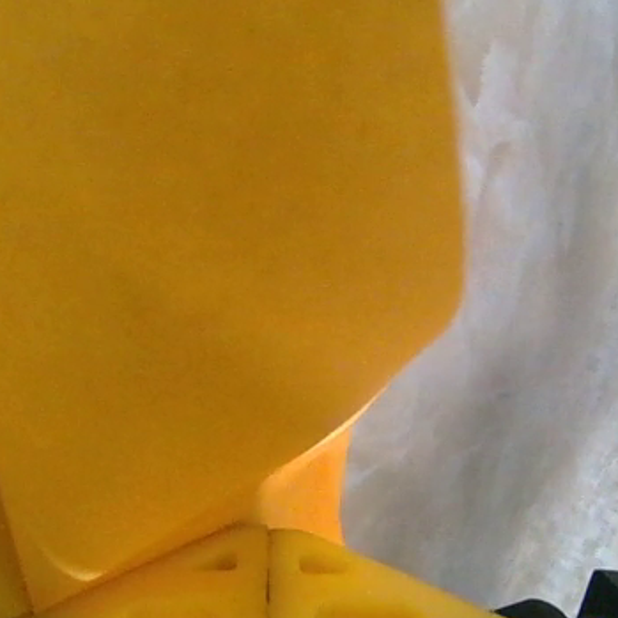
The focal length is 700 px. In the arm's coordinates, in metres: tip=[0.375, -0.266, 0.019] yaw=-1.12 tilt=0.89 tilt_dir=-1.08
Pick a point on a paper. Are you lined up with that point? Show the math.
Paper: pixel (153, 199)
Going straight down, the gripper lands at: (256, 557)
Error right in the picture ≈ -0.015 m
Error up in the picture ≈ 0.053 m
Picture right, in the arm's axes = (cos(yaw), sin(yaw)) = (cos(-1.12), sin(-1.12)) = (0.436, -0.900)
Picture up, in the arm's axes = (-sin(yaw), cos(yaw)) = (0.900, 0.436)
Move = error right × picture right + error up × picture up = -0.015 × (0.436, -0.900) + 0.053 × (0.900, 0.436) = (0.041, 0.037) m
Target = tip + move = (0.375, -0.266) + (0.041, 0.037) = (0.416, -0.229) m
Distance to move = √(0.041² + 0.037²) = 0.055 m
Lined up (within 0.02 m)? 0.055 ≥ 0.02, so no
